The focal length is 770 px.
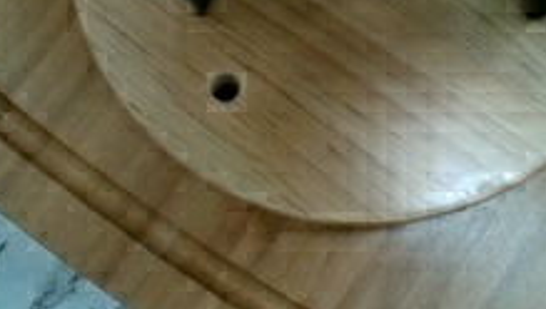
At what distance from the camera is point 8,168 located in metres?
0.203

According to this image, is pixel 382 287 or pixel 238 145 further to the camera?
pixel 382 287

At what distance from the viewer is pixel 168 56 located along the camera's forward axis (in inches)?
7.18

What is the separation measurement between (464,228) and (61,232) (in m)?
0.106

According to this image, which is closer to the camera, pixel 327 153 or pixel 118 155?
pixel 327 153

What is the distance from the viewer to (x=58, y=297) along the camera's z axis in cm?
21.7

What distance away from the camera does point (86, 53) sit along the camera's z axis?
0.681 ft

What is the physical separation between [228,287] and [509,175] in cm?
7.5

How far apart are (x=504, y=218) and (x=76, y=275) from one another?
0.118 metres

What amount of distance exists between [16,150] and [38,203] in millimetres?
16

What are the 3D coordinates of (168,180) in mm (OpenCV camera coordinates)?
(-28, 7, 203)

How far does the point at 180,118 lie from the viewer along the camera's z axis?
0.594 ft

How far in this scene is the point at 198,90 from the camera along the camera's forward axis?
18.2cm

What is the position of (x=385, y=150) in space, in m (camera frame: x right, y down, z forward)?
(0.026, -0.001, 0.181)

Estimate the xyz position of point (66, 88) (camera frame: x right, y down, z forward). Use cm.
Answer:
(-5.6, -1.8, 20.6)

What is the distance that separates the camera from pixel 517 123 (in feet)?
0.599

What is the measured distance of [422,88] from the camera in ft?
0.600

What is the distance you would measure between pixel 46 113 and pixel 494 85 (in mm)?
115

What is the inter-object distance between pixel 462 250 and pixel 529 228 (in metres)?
0.018

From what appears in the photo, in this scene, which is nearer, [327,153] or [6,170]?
[327,153]

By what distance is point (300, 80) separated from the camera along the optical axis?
18.3cm
